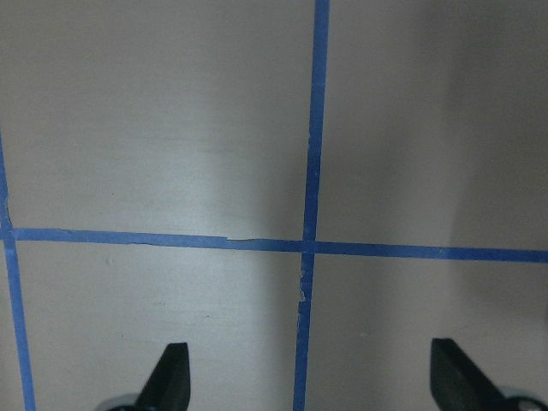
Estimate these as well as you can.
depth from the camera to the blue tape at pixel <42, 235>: 0.32 metres.
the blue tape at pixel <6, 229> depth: 0.32 metres.
